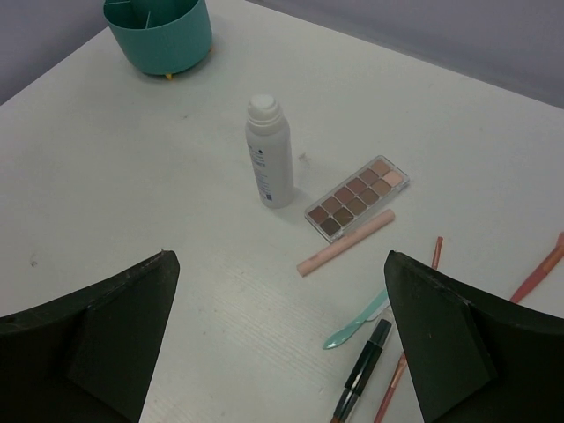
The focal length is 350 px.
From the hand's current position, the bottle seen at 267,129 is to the left.
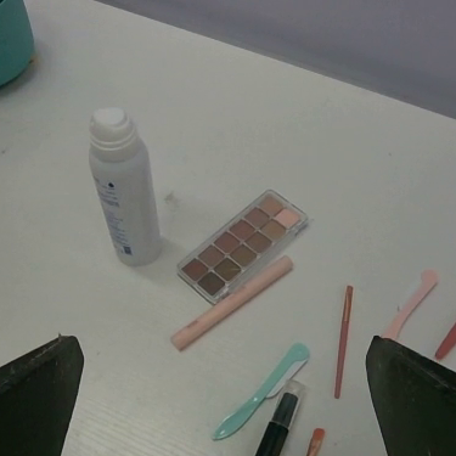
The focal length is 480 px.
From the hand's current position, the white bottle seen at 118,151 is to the left.
